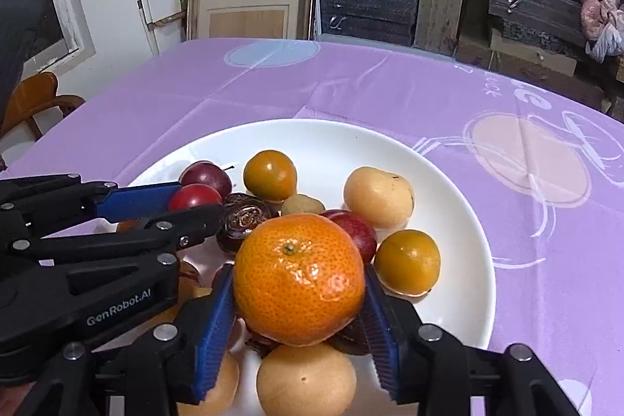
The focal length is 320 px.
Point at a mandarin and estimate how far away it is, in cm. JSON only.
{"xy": [297, 272], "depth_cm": 9.3}
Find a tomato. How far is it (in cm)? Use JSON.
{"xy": [191, 195], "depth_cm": 17.2}
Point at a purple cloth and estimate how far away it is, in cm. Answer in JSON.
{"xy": [569, 195], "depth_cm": 22.5}
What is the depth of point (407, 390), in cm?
6.1
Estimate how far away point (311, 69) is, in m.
0.43
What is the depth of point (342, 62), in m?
0.45
